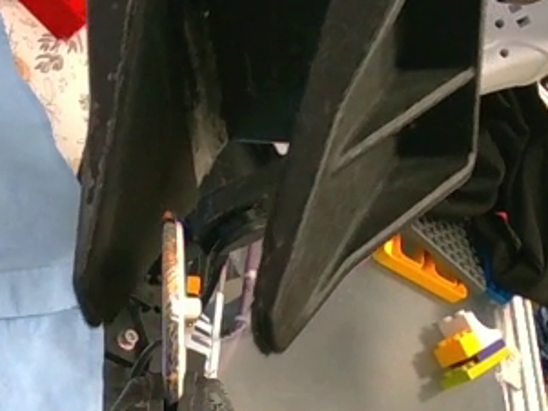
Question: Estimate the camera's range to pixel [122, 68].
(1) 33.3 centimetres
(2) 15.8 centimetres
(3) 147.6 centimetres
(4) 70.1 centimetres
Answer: (2) 15.8 centimetres

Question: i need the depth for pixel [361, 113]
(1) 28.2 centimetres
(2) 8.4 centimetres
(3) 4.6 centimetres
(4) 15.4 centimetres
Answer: (4) 15.4 centimetres

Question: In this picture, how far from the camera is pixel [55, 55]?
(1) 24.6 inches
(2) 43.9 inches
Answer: (1) 24.6 inches

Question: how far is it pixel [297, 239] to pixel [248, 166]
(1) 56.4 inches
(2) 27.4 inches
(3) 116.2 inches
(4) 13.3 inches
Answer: (4) 13.3 inches

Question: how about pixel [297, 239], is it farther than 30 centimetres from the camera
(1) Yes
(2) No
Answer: (2) No

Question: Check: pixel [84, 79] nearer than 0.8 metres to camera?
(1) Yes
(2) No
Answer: (1) Yes

